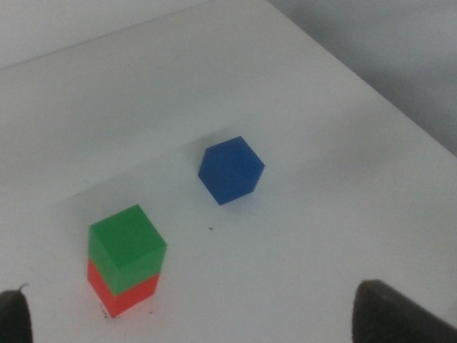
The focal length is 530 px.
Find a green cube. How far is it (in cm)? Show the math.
Position in the image: (126, 242)
Edges: (109, 217), (143, 280)
Apparent size = sqrt((143 - 109)^2 + (280 - 217)^2) = 72 px
Actual size ≈ 6.7 cm
Distance from the camera = focal length * actual size / apparent size = 530 * 6.7 / 72 = 49.3 cm
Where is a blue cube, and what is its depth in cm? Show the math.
Position in the image: (233, 166)
Edges: (213, 145), (248, 193)
Apparent size = sqrt((248 - 213)^2 + (193 - 145)^2) = 59 px
Actual size ≈ 7.0 cm
Distance from the camera = focal length * actual size / apparent size = 530 * 7.0 / 59 = 62.9 cm
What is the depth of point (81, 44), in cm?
74.0
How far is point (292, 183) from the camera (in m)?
0.637
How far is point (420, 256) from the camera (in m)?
0.601
